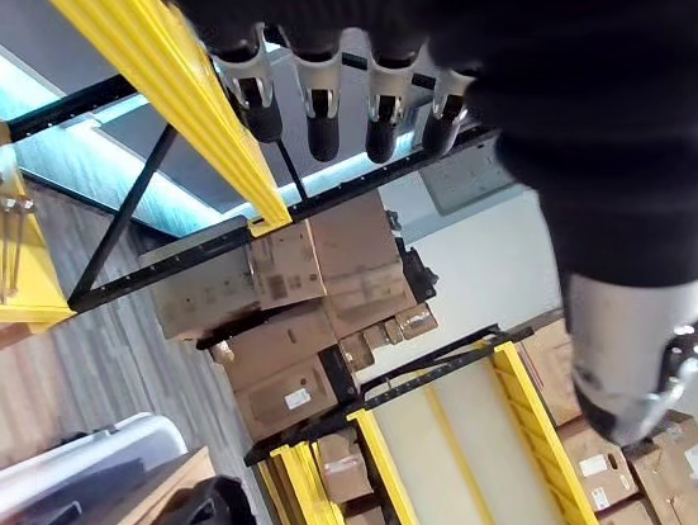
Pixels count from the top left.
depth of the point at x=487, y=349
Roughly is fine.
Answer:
Around 150 centimetres.
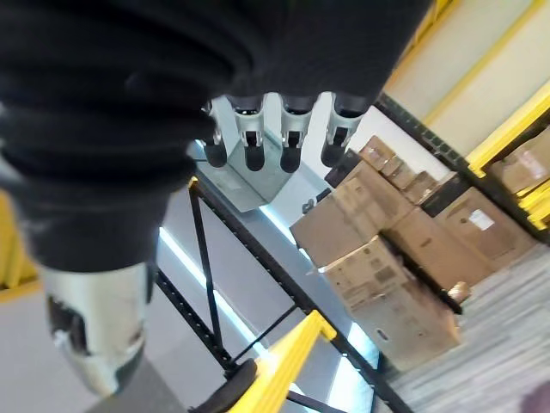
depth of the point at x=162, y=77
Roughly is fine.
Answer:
Around 6 centimetres.
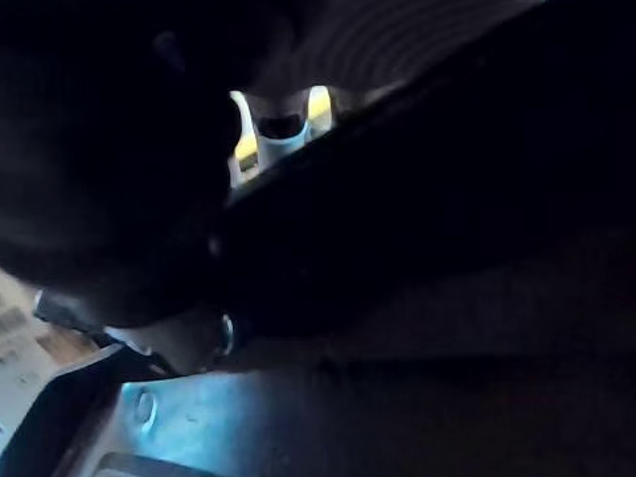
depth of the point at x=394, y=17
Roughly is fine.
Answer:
Around 17 centimetres.
